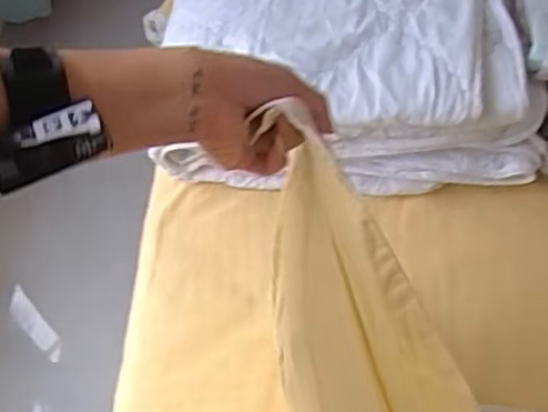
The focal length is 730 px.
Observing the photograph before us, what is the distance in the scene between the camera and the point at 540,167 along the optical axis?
1035 mm

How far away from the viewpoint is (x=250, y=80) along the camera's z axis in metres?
0.495

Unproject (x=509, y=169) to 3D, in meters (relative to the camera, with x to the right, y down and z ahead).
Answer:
(0.318, -0.049, 1.023)

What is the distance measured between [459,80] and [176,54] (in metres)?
0.559

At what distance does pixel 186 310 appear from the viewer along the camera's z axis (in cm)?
99.7

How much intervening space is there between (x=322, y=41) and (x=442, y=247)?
329 mm

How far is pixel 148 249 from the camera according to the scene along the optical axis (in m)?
1.059

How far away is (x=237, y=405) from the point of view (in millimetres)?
926

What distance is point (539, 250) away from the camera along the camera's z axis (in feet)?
3.363

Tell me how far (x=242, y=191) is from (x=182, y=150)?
0.114 m

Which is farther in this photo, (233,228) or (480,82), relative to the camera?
(233,228)

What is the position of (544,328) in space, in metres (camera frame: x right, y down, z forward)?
(0.349, 0.159, 0.977)

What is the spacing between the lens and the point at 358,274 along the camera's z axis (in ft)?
1.554

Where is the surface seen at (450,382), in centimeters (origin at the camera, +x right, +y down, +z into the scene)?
(10.1, 10.2, 42.8)

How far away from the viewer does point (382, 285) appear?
46.3cm

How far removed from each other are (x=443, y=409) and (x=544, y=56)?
0.671m

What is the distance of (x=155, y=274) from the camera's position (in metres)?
1.018

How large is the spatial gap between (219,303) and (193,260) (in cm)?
7.6

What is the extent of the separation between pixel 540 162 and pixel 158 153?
1.741 ft
